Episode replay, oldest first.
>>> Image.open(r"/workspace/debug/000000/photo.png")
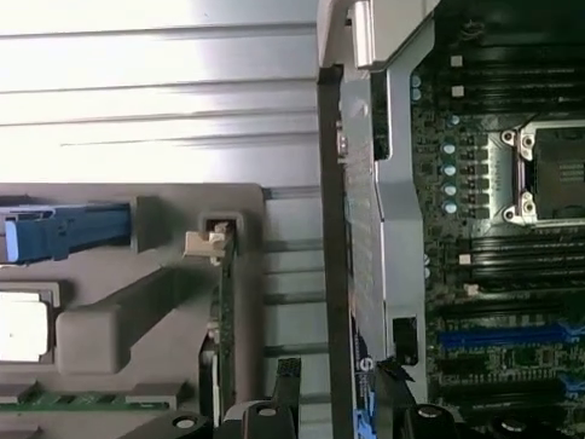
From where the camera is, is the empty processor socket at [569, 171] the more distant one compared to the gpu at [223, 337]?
yes
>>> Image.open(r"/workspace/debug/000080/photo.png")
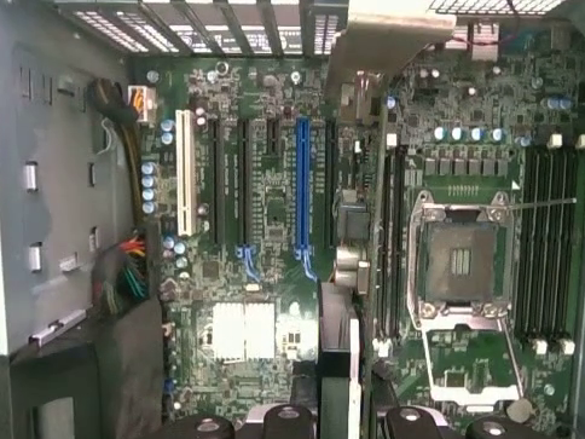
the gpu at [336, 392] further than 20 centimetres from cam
no
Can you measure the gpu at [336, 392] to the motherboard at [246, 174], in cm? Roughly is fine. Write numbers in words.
twenty-three centimetres
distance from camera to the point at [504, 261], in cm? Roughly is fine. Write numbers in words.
thirty-four centimetres
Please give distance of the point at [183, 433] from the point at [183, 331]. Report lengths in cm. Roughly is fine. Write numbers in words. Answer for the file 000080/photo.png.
twenty-seven centimetres
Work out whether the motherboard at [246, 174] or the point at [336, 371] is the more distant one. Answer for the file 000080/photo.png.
the motherboard at [246, 174]
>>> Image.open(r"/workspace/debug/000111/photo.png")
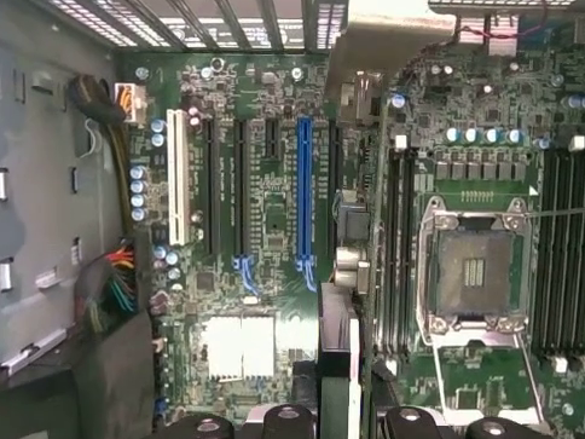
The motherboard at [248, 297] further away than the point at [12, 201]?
yes
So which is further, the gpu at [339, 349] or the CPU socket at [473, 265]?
the CPU socket
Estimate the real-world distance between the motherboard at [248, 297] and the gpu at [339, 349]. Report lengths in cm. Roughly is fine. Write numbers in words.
twenty centimetres
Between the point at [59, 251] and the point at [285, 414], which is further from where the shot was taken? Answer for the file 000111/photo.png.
the point at [59, 251]
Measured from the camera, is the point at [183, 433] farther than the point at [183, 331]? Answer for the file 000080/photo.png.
no
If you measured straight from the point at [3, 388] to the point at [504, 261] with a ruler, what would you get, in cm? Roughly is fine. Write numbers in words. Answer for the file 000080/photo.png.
thirty-one centimetres
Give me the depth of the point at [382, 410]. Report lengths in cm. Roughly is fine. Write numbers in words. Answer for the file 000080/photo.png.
eleven centimetres
